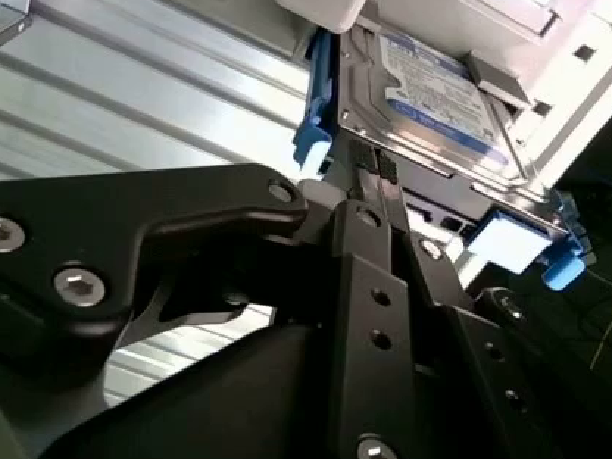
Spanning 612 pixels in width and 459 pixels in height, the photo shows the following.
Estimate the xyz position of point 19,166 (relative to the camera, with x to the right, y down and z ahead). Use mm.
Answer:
(-193, -42, 396)

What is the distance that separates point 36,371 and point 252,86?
0.30m

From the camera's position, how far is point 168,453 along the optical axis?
0.208 ft

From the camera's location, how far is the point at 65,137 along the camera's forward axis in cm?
38.1

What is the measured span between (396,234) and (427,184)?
8.3 cm

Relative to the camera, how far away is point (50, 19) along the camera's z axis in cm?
33.6

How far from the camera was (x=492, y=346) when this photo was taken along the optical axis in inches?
3.82

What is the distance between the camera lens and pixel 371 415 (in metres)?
0.07

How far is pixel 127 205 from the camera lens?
0.296 ft

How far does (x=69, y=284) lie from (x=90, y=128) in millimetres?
331

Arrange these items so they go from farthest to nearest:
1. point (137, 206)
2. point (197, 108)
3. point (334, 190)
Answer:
1. point (197, 108)
2. point (334, 190)
3. point (137, 206)

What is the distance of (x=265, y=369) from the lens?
81mm

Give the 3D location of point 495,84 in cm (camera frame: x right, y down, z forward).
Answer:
(9.9, -7.6, 30.2)

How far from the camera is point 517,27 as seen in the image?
306 mm

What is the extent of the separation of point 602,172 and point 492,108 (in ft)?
3.75

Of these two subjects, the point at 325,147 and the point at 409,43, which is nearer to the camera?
the point at 325,147

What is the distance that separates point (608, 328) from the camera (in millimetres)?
1405

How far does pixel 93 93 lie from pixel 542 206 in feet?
0.90

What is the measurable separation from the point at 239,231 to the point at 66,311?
4.1 centimetres

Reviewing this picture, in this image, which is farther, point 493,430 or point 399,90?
point 399,90

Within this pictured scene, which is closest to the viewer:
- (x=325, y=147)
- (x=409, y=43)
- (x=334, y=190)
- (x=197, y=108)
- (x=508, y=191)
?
(x=334, y=190)

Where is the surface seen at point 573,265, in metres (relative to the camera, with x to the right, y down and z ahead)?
(0.100, 0.013, 0.214)

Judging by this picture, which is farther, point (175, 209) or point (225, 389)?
point (175, 209)
